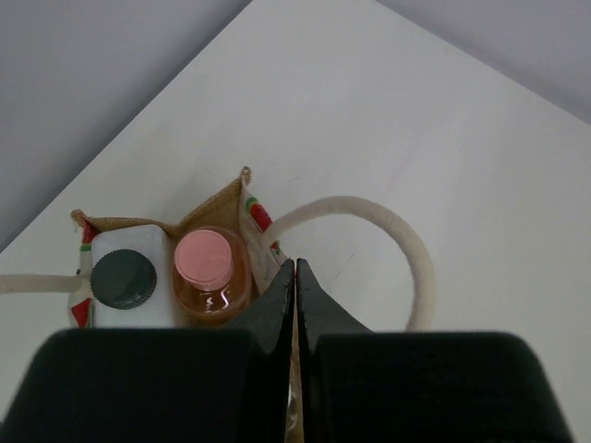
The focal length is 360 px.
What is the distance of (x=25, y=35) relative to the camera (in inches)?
11.68

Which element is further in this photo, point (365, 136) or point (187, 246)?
point (365, 136)

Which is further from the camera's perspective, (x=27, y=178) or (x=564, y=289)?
(x=564, y=289)

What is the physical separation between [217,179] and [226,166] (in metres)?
0.020

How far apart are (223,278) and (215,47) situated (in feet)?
1.316

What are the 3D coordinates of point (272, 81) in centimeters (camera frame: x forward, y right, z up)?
(48.6, -3.5, 19.3)

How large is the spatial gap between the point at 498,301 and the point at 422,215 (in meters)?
0.134

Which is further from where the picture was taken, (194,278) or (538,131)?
(538,131)

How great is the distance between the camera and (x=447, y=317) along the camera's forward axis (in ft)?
1.352

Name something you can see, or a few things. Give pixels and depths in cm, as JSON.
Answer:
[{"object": "white bottle", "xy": [126, 282], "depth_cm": 21.2}, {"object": "orange bottle", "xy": [205, 268], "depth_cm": 20.4}]

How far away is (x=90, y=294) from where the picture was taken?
0.240 meters

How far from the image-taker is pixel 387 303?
1.343 ft

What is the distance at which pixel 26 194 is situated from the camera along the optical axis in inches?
15.31

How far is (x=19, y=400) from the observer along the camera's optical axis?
1.24 inches

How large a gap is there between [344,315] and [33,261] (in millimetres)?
412

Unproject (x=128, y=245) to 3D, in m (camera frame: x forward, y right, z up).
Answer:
(0.229, -0.108, -0.014)

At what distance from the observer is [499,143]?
0.498 metres

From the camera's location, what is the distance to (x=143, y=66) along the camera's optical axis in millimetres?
439
